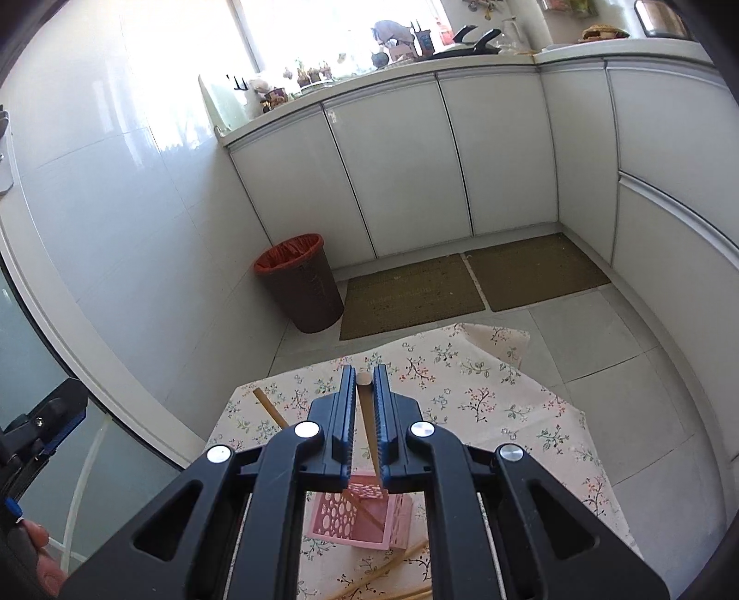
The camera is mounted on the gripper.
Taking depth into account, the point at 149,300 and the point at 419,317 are 0.781 m apart.
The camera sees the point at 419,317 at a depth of 0.915 m.
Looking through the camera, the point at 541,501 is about 0.047 m away.
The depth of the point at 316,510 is 0.209 m.
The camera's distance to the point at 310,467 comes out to 0.066 m.
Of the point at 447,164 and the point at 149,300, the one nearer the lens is the point at 149,300.
